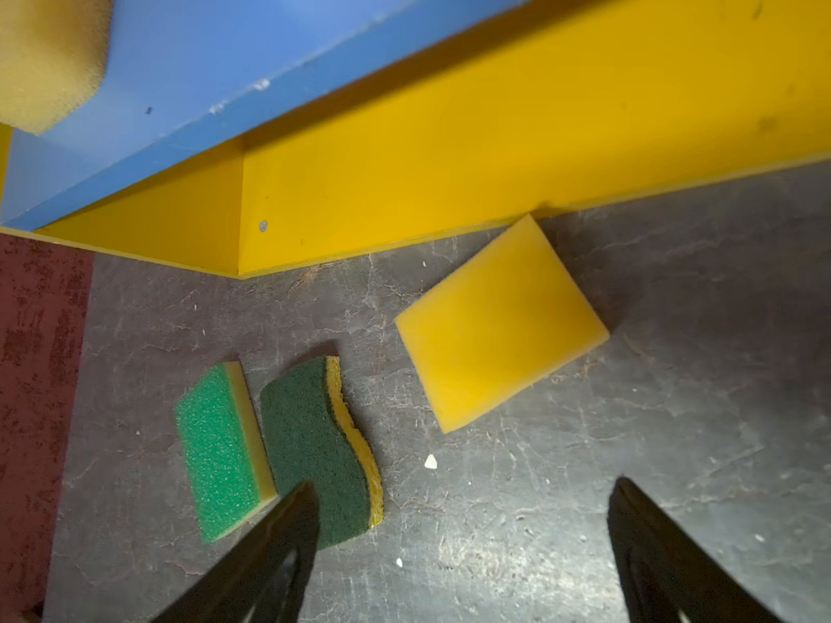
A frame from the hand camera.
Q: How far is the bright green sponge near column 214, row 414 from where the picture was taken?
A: 28.6 centimeters
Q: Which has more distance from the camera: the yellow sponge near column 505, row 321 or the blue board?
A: the yellow sponge
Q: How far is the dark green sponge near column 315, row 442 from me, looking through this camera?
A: 23.1 centimeters
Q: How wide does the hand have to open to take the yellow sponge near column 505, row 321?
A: 9.4 centimeters
